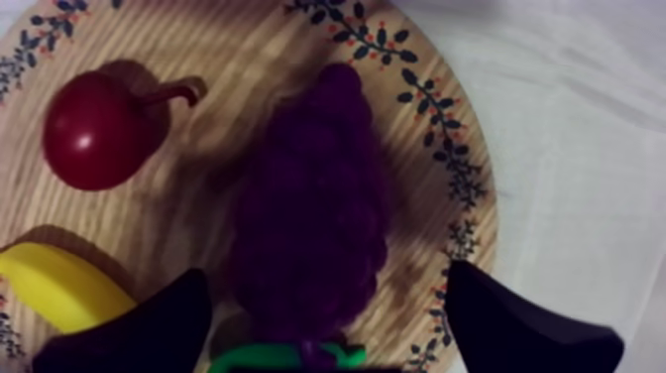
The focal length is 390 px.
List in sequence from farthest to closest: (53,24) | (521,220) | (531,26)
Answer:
1. (521,220)
2. (531,26)
3. (53,24)

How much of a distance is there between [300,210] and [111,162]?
0.073 meters

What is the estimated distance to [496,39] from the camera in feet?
0.579

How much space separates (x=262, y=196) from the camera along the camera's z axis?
13.6 cm

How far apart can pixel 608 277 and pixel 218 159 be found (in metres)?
0.280

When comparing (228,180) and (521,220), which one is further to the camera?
(521,220)

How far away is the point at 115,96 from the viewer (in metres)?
0.119

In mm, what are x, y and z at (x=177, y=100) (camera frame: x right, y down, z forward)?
(-72, -38, 154)

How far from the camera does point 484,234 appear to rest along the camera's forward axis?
0.194 metres

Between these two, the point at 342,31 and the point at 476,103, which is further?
the point at 476,103

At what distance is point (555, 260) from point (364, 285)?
5.92 inches

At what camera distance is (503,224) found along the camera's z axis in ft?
0.670

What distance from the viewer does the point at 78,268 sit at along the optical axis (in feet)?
0.470

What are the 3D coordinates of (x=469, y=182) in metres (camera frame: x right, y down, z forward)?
(0.063, -0.003, 0.186)

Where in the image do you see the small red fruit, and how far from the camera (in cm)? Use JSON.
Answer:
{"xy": [93, 129], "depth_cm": 11.4}

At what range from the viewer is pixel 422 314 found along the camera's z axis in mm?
200

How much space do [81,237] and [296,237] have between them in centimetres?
11.5

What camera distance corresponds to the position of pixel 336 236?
137 millimetres
